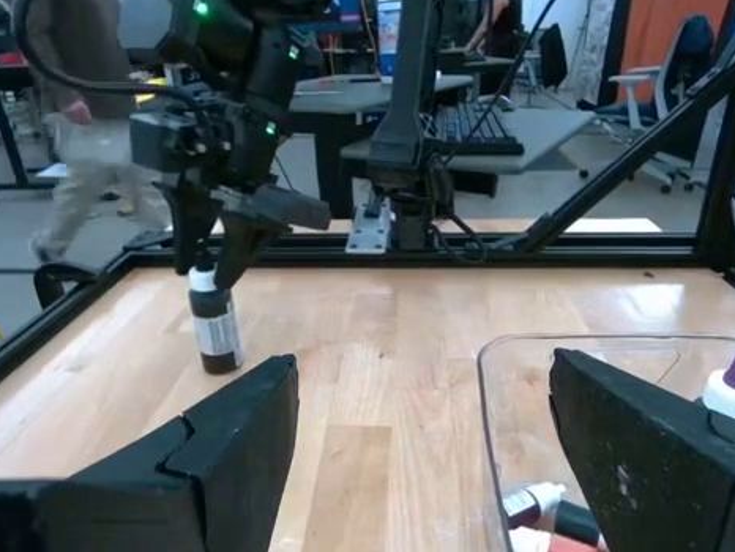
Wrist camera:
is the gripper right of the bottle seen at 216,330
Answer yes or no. Yes.
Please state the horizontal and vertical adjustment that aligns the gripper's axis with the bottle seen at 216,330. 14.5 cm left / 13.7 cm down.
